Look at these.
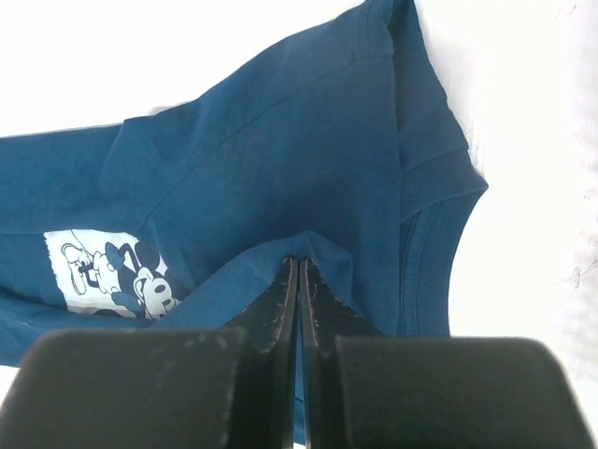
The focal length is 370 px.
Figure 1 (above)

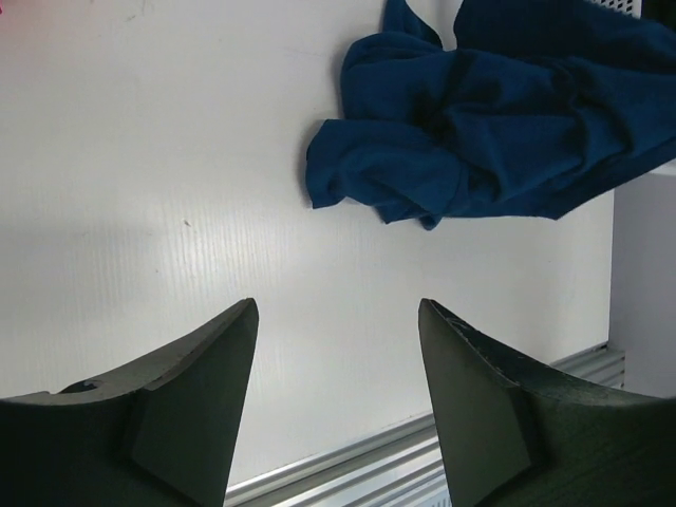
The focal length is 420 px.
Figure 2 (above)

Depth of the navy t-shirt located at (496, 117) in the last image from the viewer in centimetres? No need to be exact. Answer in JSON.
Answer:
{"estimate_cm": 43}
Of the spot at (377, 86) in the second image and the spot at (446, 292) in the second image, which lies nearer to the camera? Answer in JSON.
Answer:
{"estimate": "spot at (377, 86) in the second image"}
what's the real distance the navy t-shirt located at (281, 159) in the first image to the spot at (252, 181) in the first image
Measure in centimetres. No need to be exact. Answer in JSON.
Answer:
{"estimate_cm": 2}
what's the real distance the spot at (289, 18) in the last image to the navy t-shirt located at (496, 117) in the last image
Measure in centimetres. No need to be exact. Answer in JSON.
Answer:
{"estimate_cm": 24}
